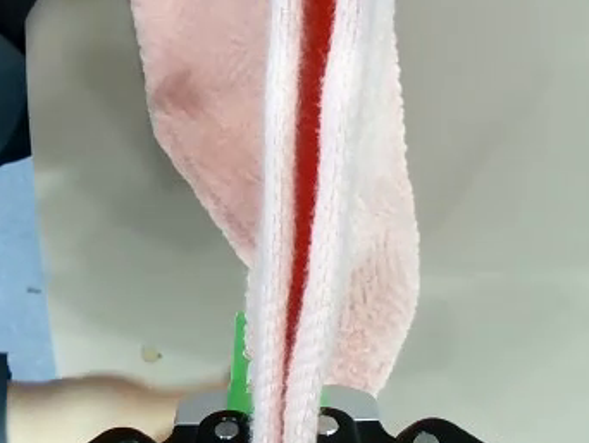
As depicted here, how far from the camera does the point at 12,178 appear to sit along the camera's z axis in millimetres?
1545

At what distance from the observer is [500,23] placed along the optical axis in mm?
400

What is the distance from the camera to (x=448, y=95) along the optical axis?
1.378ft

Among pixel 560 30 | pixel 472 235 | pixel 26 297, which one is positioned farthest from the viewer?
pixel 26 297

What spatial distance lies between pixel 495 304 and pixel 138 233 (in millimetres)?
285

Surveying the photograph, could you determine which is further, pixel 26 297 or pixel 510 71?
pixel 26 297

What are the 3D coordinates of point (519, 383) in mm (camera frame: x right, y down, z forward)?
(177, 129, 461)

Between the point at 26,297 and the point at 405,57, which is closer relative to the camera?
the point at 405,57

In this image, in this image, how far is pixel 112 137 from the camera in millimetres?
481

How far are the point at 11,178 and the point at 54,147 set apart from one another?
118.9cm

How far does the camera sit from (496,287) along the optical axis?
1.465ft

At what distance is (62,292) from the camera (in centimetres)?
52.9

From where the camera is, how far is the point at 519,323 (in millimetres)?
449

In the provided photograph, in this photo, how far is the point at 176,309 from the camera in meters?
0.507

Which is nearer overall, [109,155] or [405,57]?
[405,57]

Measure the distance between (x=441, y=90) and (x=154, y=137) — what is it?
0.220 meters

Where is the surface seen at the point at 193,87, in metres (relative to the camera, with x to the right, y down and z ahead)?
(-0.074, -0.098, 0.448)

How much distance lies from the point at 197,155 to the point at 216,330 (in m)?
0.146

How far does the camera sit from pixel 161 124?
17.83 inches

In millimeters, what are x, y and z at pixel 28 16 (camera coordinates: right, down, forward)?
(-222, -169, 470)

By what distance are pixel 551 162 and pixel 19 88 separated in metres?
0.432

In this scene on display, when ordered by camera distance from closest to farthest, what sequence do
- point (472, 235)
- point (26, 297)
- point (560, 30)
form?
point (560, 30), point (472, 235), point (26, 297)

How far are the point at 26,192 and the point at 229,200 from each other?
127.4cm
